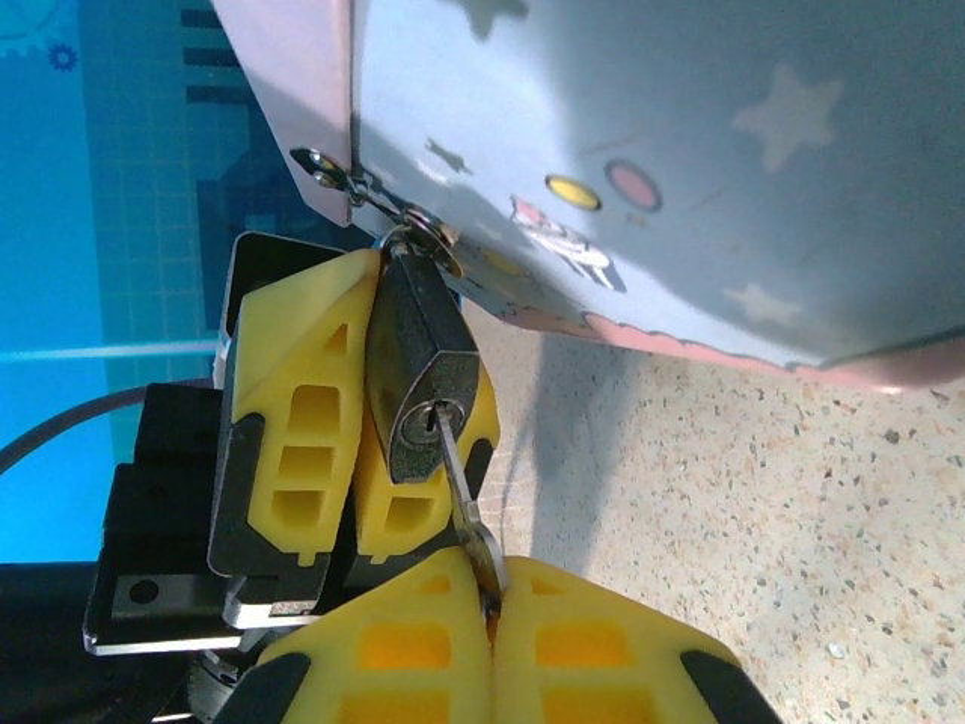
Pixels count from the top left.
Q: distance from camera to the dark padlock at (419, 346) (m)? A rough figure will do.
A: around 0.10 m
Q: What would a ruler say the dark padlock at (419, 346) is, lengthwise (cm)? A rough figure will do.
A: around 4 cm
